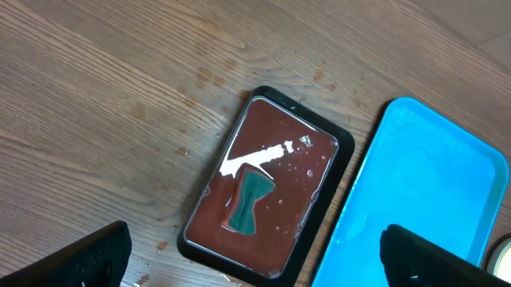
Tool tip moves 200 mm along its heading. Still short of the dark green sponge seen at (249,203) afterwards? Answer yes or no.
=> yes
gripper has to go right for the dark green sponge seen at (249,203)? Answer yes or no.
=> no
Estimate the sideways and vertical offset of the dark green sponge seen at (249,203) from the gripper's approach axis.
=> left 11 mm; down 192 mm
